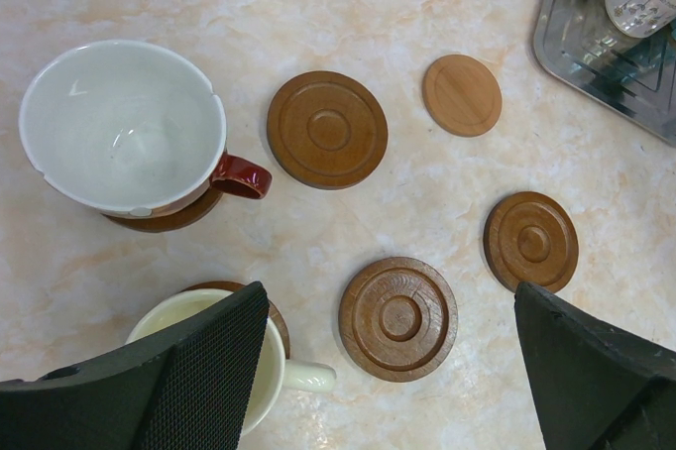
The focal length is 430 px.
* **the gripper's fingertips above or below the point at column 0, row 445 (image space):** above
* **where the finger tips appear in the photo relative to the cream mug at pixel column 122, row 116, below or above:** below
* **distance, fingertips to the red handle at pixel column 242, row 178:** 18 centimeters
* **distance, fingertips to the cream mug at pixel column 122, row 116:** 28 centimeters
